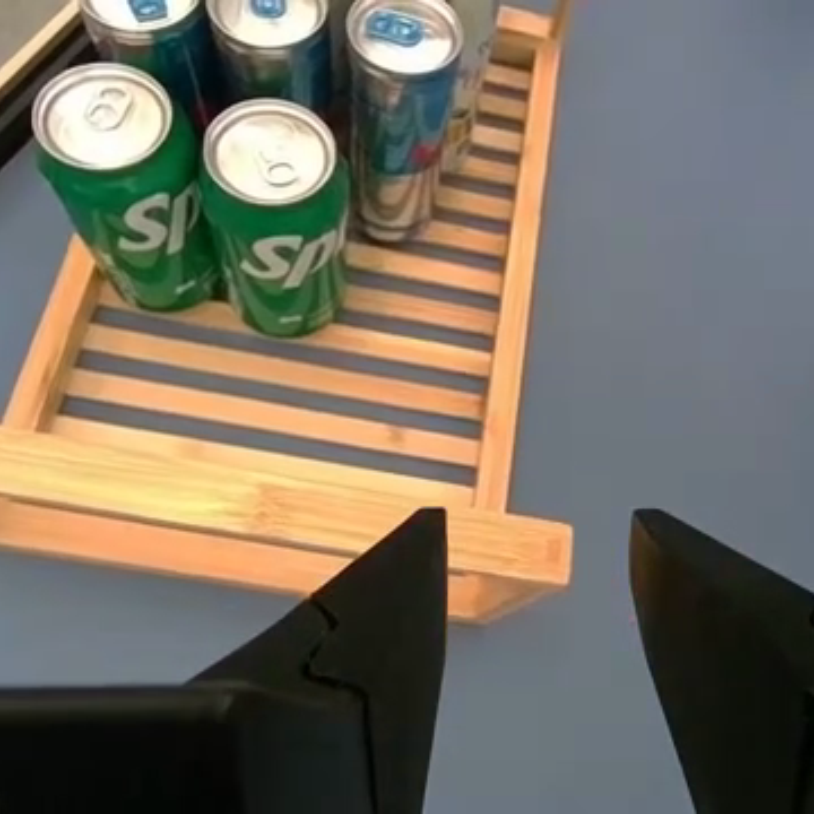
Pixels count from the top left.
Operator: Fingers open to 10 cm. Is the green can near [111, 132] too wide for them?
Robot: no
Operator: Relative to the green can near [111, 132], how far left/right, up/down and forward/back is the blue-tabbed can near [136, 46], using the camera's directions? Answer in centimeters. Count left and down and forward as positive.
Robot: -0.6, -4.0, 0.9
